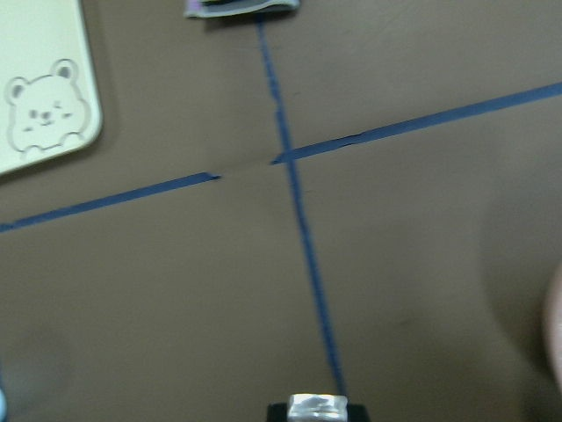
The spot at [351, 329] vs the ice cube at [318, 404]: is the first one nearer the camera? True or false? False.
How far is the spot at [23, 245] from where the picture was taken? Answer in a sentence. The camera is 46.7 cm from the spot at [23, 245].
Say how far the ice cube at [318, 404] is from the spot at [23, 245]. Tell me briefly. Just about 44.9 cm.
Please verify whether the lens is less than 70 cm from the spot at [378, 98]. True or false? True.
